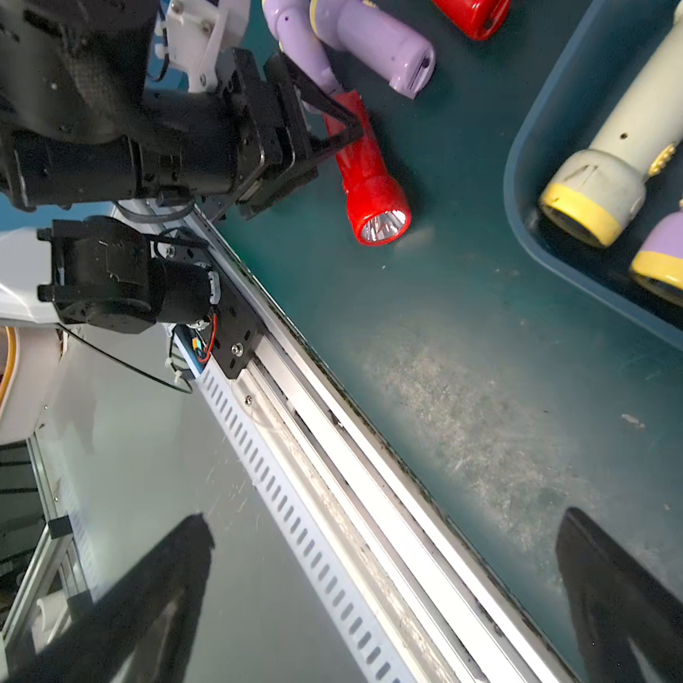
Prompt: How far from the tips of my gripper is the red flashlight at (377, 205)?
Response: Roughly 22.4 cm.

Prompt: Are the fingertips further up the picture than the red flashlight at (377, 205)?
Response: No.

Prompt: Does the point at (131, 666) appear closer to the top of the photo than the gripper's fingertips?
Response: No.

